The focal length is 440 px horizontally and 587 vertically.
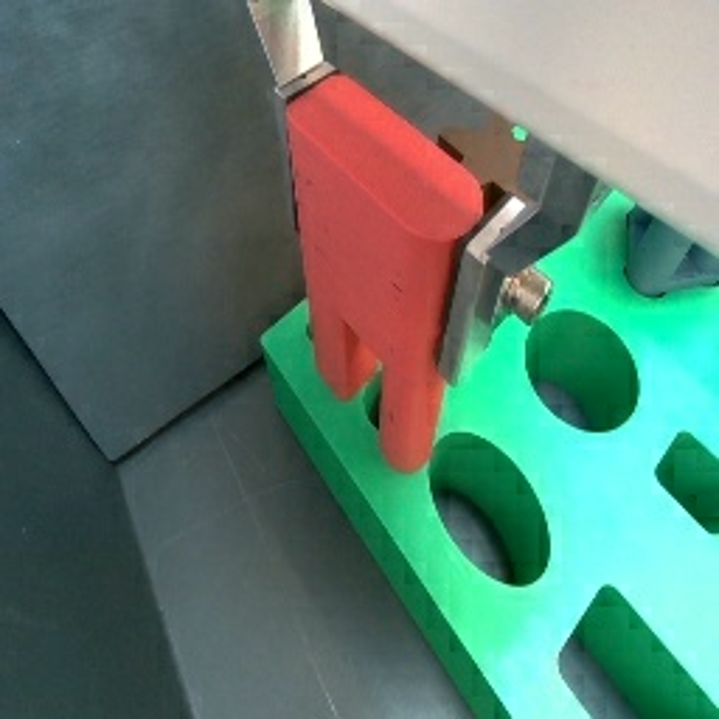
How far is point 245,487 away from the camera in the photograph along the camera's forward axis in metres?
0.24

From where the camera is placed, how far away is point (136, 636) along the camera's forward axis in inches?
7.50

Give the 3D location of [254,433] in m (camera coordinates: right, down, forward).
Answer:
(-0.056, 0.031, 0.254)

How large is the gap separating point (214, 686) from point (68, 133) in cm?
20.7

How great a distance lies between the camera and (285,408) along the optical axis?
23.8 cm

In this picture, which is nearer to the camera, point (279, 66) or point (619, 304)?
point (279, 66)

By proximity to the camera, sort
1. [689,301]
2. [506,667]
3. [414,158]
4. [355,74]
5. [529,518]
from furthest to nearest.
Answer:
1. [355,74]
2. [689,301]
3. [529,518]
4. [506,667]
5. [414,158]

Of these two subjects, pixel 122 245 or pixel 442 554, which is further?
pixel 122 245

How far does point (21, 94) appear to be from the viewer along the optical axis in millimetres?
200

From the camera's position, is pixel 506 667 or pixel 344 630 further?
pixel 344 630

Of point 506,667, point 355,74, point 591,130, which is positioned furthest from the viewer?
point 355,74

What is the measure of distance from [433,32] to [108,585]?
204 mm

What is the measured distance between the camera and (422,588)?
0.17 meters

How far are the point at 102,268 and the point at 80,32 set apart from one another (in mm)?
83

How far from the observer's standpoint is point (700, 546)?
0.559ft

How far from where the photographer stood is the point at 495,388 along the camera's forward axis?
0.668 ft

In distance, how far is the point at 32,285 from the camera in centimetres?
21.4

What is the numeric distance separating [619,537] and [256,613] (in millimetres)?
161

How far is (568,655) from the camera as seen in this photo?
19.8cm

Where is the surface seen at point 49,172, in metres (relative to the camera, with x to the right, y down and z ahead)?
(-0.145, -0.068, 0.209)

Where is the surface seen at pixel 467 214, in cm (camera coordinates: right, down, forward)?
(2.9, -2.7, 10.9)

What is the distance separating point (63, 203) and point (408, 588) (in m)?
0.21

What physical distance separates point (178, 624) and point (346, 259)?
0.528ft
